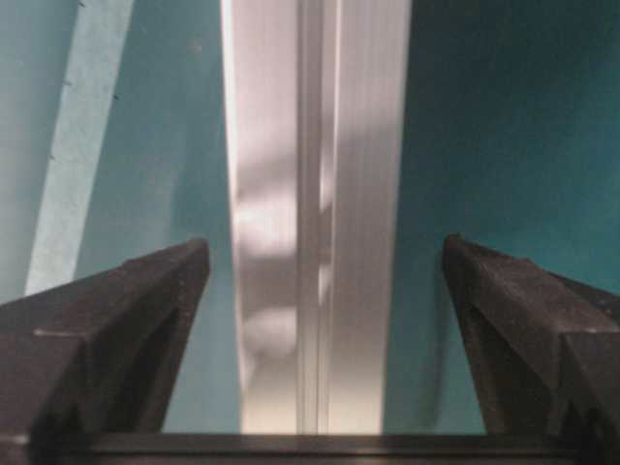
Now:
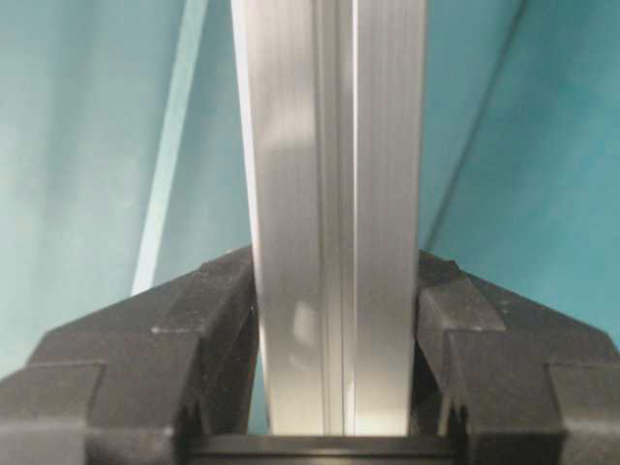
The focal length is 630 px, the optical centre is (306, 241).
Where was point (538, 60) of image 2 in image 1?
out of view
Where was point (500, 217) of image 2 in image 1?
out of view
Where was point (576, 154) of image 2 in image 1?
out of view
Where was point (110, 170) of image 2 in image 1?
out of view
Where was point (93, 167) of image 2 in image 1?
out of view
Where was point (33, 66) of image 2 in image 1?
out of view
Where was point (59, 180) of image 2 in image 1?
out of view
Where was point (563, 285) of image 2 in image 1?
out of view
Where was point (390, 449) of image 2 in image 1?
on the gripper
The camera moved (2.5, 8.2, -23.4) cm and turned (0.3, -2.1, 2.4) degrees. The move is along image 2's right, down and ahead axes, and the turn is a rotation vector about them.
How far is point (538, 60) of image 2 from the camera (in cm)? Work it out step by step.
Same point in image 1: out of view, so can't triangulate
Depth by eye ≈ 39.4 cm
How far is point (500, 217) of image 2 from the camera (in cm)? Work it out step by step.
Same point in image 1: out of view, so can't triangulate
Depth by eye ≈ 43.8 cm
